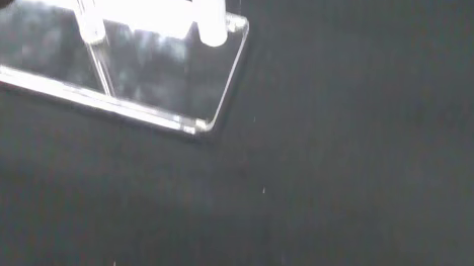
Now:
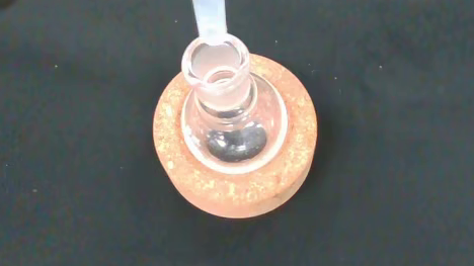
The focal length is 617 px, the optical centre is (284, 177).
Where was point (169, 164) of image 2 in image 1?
out of view
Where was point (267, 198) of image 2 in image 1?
out of view
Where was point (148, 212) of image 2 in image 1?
out of view
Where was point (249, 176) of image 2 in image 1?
out of view
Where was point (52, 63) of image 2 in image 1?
out of view
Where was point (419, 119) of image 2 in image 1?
out of view
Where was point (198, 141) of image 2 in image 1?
out of view
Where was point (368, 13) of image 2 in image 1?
[248, 241]
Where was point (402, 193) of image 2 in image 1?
out of view
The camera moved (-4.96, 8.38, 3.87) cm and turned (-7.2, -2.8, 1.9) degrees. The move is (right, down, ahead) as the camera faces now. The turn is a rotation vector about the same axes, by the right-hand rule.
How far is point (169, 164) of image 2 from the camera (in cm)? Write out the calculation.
Match in image 1: out of view, so can't triangulate
Estimated depth ≈ 29.0 cm
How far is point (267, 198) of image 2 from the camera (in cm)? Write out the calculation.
Match in image 1: out of view, so can't triangulate
Estimated depth ≈ 28.7 cm
